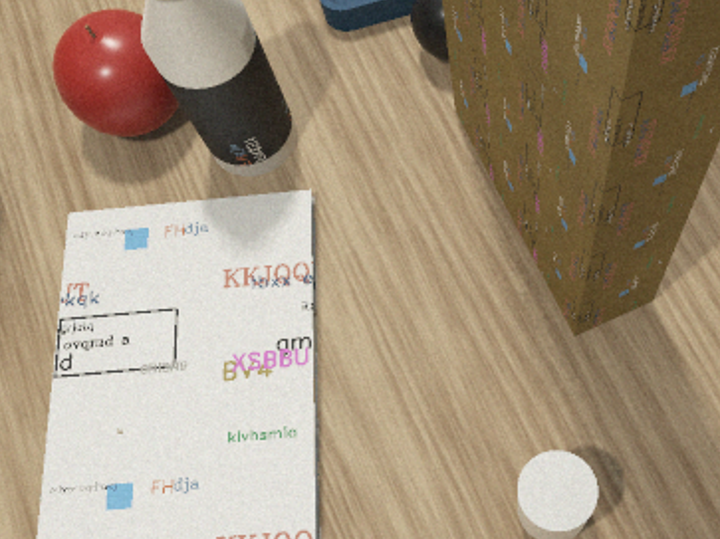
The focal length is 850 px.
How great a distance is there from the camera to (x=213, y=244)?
1.900ft

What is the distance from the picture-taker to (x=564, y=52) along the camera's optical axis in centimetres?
33.0

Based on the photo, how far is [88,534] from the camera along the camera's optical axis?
20.28 inches

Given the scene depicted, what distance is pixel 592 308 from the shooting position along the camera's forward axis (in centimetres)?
48.5

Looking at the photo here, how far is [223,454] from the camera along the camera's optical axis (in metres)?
0.520

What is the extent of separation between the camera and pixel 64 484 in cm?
53.0

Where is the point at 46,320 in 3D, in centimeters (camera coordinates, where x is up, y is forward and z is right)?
(-3.5, 59.1, -20.6)

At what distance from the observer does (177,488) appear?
1.695ft

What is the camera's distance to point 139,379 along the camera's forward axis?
1.802 feet

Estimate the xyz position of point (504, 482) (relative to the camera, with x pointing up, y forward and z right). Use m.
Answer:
(-0.128, 0.494, 0.087)

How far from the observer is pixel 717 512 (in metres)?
0.465
